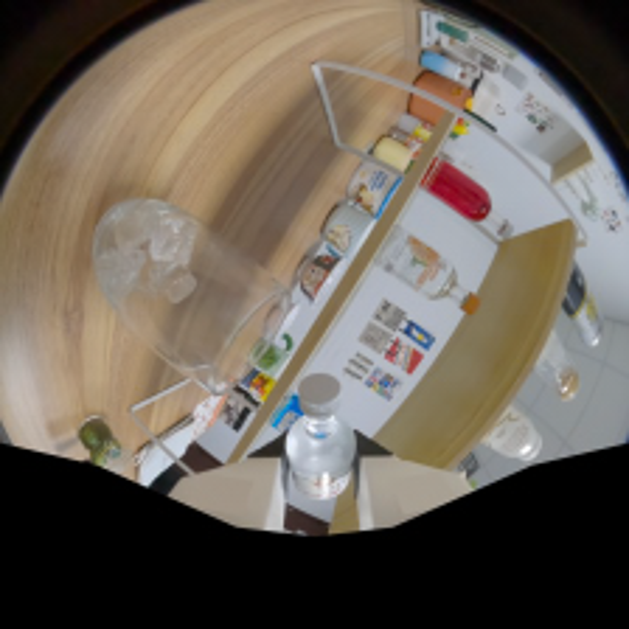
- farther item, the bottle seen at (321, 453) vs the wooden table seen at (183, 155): The wooden table.
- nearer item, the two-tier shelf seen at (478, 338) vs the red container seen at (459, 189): The red container.
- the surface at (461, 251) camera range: 69.4 inches.
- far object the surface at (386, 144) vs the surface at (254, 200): The surface at (386, 144).
